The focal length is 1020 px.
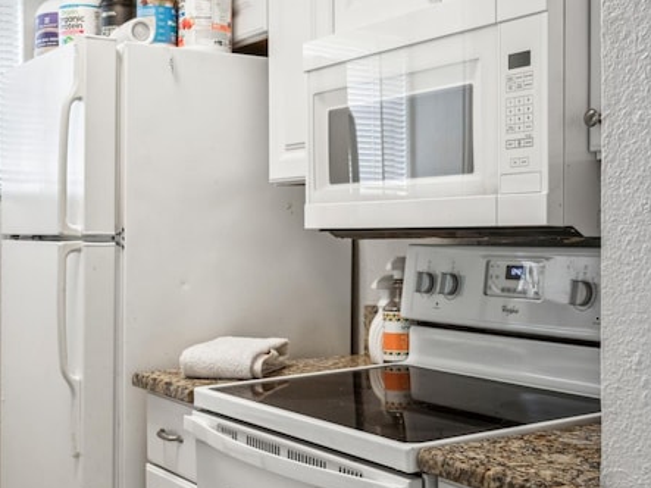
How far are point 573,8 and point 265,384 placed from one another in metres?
1.02

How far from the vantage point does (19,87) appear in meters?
2.90

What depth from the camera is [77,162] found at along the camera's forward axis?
2.56 m

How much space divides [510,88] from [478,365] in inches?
26.5

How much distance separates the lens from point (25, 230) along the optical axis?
286 centimetres

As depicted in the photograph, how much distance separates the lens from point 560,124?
5.70 feet

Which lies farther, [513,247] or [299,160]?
[299,160]

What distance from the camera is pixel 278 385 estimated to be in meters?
2.19

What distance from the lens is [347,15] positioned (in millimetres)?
2289

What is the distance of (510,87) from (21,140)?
1.60 m

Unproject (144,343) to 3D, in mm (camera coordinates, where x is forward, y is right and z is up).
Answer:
(2548, -444, -244)

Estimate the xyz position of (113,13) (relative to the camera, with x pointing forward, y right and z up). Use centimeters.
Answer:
(283, -58, 63)

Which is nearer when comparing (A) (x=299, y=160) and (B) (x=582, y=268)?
(B) (x=582, y=268)

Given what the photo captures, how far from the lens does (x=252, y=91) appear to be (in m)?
2.70

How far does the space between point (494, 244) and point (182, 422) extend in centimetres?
80

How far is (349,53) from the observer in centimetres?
219

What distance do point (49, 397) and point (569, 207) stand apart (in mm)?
1562

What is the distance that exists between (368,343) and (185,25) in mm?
962

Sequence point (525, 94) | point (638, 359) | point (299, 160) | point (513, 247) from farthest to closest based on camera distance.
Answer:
point (299, 160)
point (513, 247)
point (525, 94)
point (638, 359)

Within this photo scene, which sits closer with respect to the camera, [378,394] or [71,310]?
[378,394]

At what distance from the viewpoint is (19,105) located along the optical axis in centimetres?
291

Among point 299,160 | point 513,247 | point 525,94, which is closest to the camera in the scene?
point 525,94

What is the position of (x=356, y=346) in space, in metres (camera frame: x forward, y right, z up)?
(2.88, 0.09, -0.29)
